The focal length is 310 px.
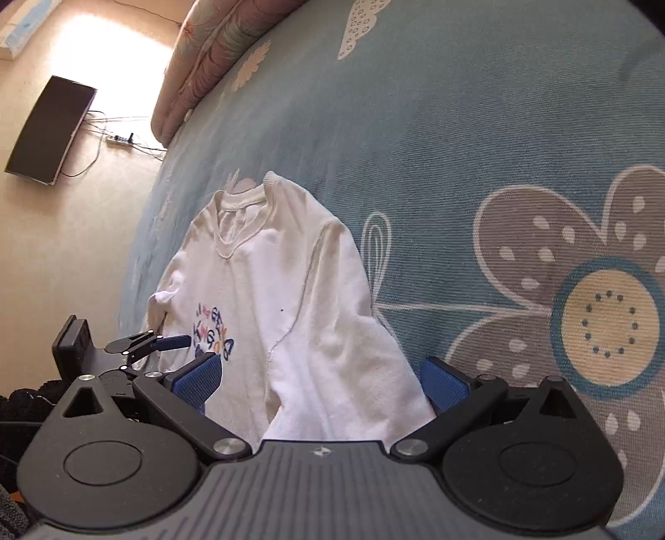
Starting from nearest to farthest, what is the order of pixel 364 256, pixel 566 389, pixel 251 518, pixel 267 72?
1. pixel 251 518
2. pixel 566 389
3. pixel 364 256
4. pixel 267 72

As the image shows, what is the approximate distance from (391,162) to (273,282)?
13.6 centimetres

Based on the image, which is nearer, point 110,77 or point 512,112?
point 512,112

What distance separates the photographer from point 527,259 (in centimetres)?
11.7

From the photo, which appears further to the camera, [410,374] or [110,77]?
[110,77]

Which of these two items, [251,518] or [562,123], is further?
[562,123]

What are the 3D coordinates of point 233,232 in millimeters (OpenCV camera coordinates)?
(-105, -62, 356)

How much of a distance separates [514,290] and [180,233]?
61.1cm

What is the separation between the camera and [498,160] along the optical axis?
0.134 m

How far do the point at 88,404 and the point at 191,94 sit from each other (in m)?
1.169

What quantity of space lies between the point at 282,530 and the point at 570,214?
0.151m

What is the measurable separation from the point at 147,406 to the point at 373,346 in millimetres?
125

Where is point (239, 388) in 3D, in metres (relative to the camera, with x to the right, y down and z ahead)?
(-0.076, 0.096, 0.269)

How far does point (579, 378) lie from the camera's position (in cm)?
8.8

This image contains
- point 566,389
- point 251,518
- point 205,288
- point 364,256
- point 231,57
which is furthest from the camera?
point 231,57

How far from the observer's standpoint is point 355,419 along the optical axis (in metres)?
0.161

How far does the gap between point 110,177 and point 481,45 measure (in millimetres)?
2247

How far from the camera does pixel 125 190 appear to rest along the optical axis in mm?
1749

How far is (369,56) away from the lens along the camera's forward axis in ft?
0.761

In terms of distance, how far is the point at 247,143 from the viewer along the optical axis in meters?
0.402

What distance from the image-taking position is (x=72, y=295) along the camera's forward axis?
1578mm

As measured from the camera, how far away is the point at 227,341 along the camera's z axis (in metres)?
0.303

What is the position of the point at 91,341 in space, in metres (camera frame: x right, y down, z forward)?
(-0.332, 0.082, 0.351)
